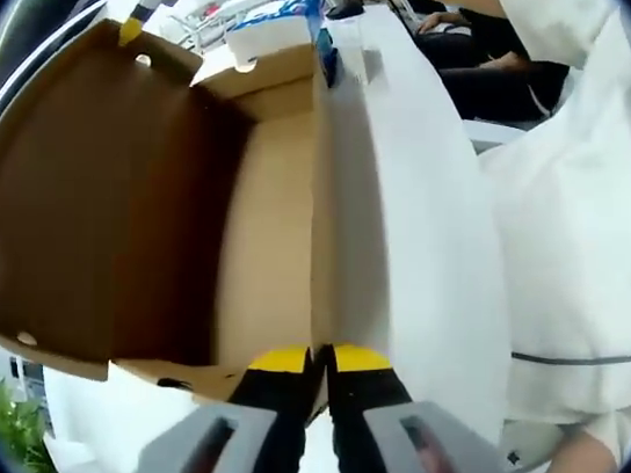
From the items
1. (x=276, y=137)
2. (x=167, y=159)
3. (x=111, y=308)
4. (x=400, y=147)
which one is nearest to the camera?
(x=111, y=308)

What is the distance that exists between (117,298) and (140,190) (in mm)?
89

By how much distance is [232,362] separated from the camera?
0.17 m

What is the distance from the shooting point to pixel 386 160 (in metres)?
0.22

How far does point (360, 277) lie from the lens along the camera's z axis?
185 mm

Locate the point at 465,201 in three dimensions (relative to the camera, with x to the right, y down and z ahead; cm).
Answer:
(13.0, -3.1, 18.2)

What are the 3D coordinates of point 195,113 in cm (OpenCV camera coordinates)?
(-13.2, -13.7, 22.1)

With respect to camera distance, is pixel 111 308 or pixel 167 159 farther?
pixel 167 159

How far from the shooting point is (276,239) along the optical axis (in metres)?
0.20

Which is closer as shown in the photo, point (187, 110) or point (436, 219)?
point (436, 219)

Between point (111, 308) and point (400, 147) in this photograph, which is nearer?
point (111, 308)

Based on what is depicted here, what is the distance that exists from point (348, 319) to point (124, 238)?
0.604 ft

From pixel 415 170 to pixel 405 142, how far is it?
1.49 inches

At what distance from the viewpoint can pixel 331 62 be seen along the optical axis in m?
0.28

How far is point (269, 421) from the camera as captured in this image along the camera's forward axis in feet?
0.18

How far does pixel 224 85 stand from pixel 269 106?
0.06 metres

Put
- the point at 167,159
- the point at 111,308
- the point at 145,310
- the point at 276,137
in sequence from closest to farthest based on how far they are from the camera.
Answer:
1. the point at 111,308
2. the point at 145,310
3. the point at 167,159
4. the point at 276,137

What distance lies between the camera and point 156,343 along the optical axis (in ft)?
0.51

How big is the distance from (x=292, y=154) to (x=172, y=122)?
0.13 meters

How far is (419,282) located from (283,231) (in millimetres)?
117

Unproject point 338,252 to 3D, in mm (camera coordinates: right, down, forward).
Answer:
(18, 13, 198)

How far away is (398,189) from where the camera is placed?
20.4 centimetres

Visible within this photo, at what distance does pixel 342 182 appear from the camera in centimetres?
22.1
